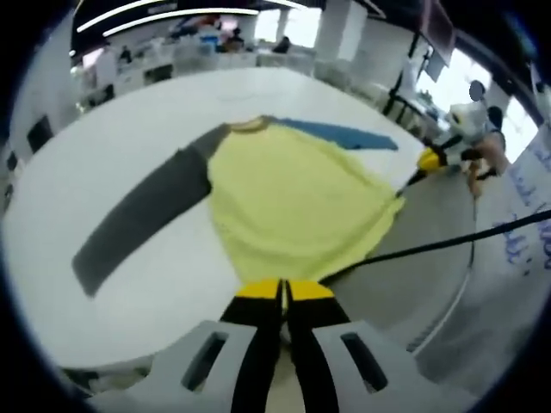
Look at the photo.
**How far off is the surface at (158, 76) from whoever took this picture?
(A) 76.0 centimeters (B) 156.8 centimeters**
(B)

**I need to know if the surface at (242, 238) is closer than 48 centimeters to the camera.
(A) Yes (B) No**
(A)

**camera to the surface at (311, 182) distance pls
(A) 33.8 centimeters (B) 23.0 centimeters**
(A)

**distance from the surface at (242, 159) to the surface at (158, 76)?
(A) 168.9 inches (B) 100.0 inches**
(B)

